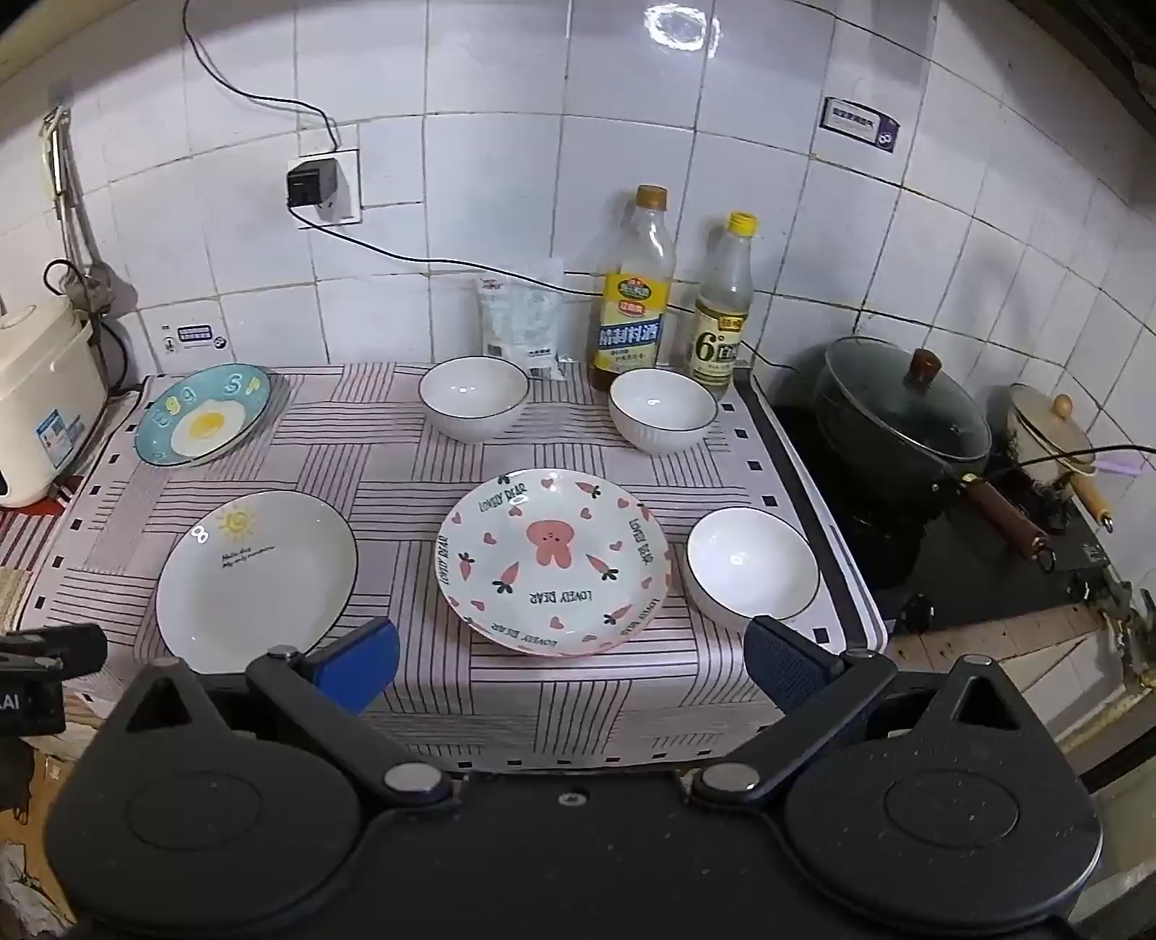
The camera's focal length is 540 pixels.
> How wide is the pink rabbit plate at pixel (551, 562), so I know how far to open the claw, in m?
~0.200 meters
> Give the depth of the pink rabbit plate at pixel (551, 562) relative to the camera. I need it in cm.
~47.7 centimeters
